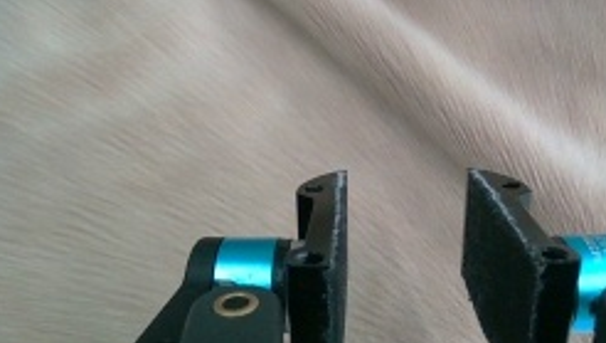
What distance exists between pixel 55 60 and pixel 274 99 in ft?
0.282

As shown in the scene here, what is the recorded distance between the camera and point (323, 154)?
18.5 centimetres

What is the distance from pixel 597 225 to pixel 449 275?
0.172 feet

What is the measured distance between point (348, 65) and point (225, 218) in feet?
0.245

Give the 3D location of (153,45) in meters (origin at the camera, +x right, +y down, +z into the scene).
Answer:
(-0.056, -0.048, 0.214)

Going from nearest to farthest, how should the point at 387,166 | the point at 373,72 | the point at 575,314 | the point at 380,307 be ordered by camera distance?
the point at 575,314, the point at 380,307, the point at 387,166, the point at 373,72

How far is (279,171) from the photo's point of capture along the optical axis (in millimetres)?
183

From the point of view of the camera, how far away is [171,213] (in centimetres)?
17.8

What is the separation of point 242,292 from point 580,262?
0.046 metres

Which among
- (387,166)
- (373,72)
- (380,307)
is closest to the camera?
(380,307)

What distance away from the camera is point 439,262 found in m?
0.163

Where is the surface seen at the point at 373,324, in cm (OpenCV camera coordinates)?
(2.1, 4.5, 15.5)

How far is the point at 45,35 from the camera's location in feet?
0.723

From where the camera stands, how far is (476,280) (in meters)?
0.100

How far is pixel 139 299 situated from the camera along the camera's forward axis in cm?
16.4

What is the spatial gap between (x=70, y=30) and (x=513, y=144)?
17.4 centimetres

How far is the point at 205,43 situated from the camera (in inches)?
8.39

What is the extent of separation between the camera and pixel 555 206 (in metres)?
0.169

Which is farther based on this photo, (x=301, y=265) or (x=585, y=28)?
(x=585, y=28)

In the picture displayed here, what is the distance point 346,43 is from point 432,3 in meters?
0.041

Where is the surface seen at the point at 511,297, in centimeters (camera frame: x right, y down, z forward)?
(3.2, 2.0, 8.0)

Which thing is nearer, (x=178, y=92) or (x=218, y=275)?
(x=218, y=275)
